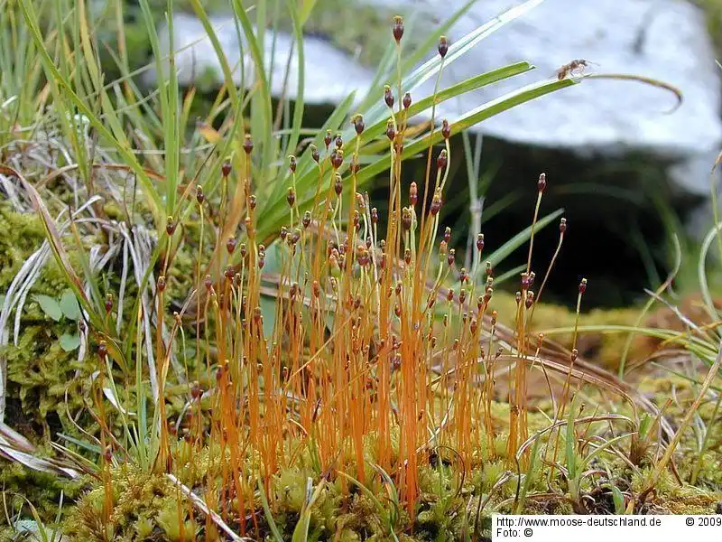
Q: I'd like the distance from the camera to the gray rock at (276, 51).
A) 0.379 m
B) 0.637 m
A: A)
